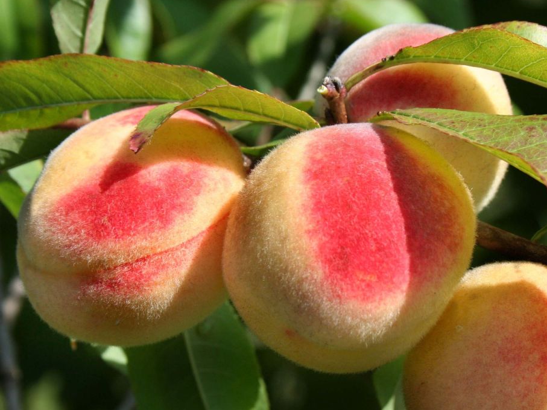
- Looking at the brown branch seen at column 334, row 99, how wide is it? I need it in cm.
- 0.4 cm
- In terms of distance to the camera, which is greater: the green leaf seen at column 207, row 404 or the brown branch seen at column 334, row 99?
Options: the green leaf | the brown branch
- the green leaf
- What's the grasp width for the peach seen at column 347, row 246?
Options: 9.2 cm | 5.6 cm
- 5.6 cm
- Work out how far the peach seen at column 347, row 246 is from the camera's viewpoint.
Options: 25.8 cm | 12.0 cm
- 25.8 cm
